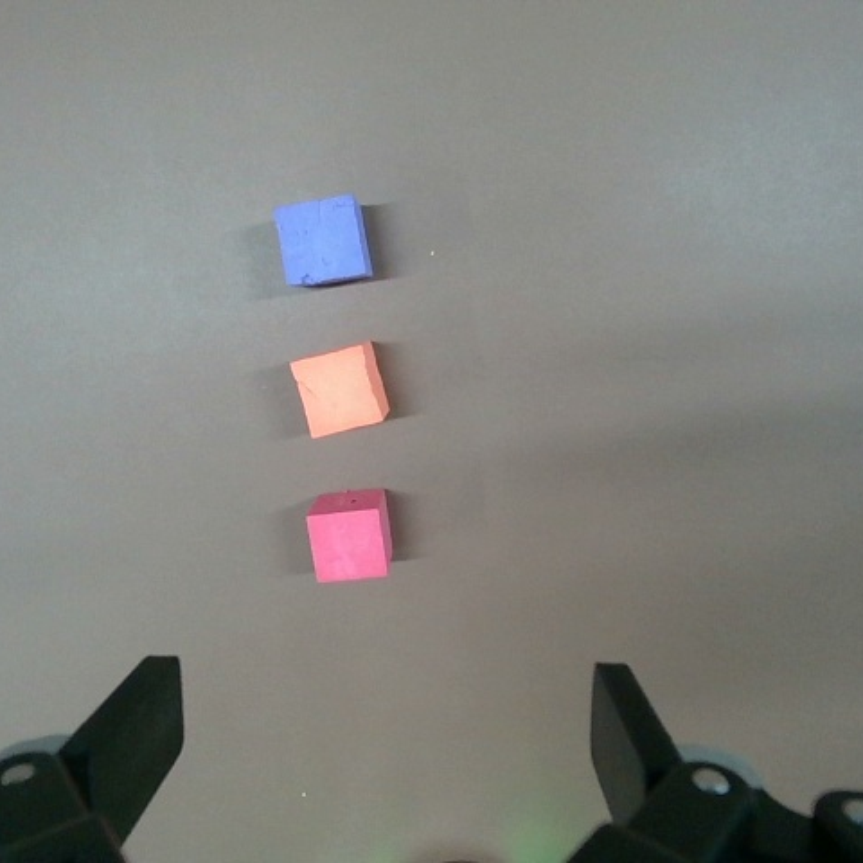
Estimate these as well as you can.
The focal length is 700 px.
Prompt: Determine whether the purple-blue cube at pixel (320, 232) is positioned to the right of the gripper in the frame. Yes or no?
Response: no

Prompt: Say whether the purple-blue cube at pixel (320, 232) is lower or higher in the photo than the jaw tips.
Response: higher

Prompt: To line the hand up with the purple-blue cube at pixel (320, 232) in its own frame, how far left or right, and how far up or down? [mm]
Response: left: 74 millimeters; up: 185 millimeters

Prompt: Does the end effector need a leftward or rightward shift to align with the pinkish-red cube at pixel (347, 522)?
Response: left

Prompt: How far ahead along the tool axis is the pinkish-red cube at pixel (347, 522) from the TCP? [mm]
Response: around 402 millimeters

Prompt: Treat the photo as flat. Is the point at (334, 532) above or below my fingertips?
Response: above

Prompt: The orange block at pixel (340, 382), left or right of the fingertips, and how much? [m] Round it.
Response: left: 0.06 meters

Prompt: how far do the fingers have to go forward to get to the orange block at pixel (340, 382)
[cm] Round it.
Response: around 38 centimeters

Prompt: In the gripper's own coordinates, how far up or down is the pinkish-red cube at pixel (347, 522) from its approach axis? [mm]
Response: down: 41 millimeters

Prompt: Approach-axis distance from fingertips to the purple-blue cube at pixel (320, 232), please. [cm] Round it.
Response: around 38 centimeters

